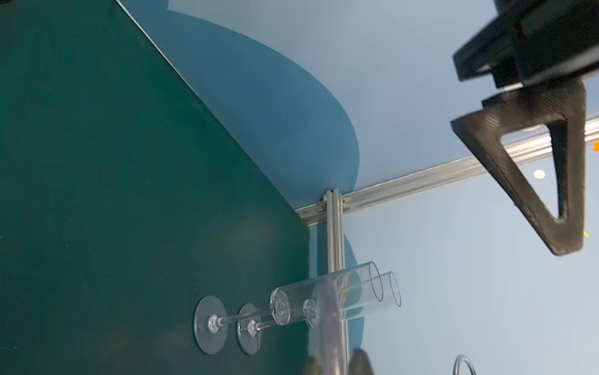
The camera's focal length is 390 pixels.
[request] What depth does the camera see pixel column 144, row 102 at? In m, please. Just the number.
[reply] 0.554
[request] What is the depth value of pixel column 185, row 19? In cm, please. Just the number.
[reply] 64.8
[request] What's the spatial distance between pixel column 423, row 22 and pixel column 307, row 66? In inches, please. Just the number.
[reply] 8.4
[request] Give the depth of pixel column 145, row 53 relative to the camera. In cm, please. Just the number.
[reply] 58.2
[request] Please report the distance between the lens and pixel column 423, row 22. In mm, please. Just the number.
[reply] 631
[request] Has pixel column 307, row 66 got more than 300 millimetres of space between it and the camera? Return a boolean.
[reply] True
